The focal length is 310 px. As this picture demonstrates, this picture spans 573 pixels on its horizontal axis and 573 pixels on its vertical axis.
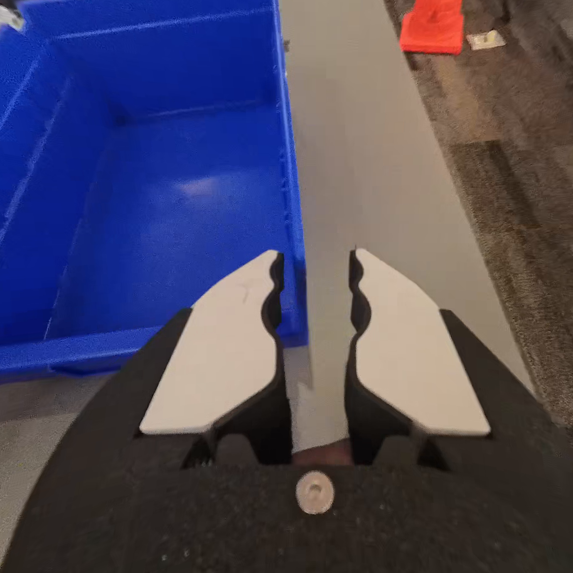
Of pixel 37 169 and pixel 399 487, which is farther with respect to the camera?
pixel 37 169

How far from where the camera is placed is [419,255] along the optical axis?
227 millimetres

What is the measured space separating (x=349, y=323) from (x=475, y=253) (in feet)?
0.364

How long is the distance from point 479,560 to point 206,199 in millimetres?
285

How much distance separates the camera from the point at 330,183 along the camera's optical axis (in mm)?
272

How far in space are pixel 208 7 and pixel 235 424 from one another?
342 millimetres

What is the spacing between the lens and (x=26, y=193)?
25.1 centimetres

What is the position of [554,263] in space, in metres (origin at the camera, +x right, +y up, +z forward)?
(0.835, 0.075, 0.869)

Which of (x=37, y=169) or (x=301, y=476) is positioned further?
(x=37, y=169)

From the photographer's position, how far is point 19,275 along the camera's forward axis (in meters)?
0.238

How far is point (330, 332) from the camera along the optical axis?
0.702 ft

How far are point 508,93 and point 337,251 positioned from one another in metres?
1.548

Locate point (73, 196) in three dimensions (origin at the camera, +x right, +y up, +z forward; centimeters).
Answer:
(-18.2, 8.1, 29.2)

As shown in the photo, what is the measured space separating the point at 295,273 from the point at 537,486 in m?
0.109

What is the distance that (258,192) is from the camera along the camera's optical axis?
278 mm

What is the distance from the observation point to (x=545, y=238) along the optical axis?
2.978 ft

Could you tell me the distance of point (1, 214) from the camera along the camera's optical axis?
0.766 ft

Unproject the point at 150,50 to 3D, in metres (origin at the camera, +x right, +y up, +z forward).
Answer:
(-0.122, 0.220, 0.297)

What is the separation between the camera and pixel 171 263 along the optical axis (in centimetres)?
26.0

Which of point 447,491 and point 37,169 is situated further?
point 37,169

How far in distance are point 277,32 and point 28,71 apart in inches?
8.26
